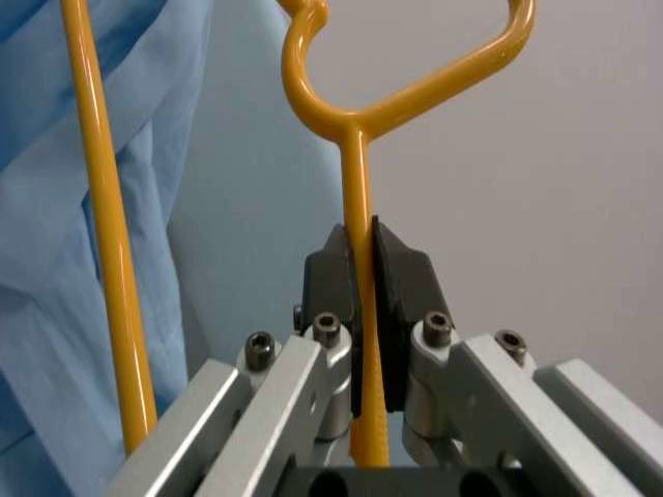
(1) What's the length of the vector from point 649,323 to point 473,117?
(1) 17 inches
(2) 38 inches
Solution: 1
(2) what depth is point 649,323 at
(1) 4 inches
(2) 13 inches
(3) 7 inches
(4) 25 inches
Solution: 4
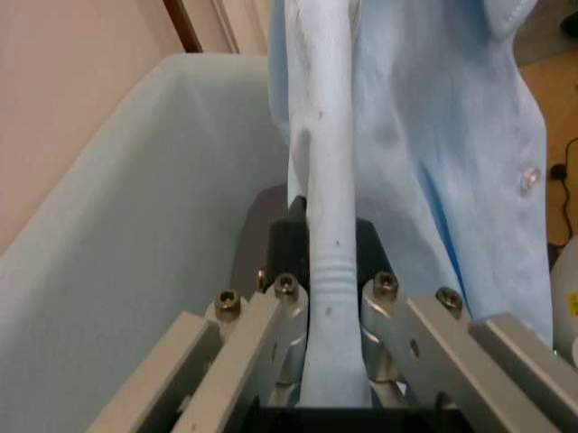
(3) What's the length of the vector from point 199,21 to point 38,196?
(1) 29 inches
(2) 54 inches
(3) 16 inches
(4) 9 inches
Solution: 1
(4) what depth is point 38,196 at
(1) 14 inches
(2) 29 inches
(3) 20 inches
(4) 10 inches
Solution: 3
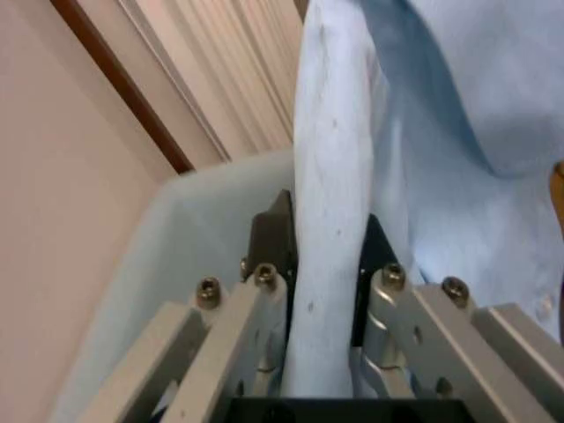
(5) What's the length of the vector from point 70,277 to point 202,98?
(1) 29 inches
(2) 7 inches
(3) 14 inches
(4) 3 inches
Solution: 1
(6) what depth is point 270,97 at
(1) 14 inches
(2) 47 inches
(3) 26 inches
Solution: 2
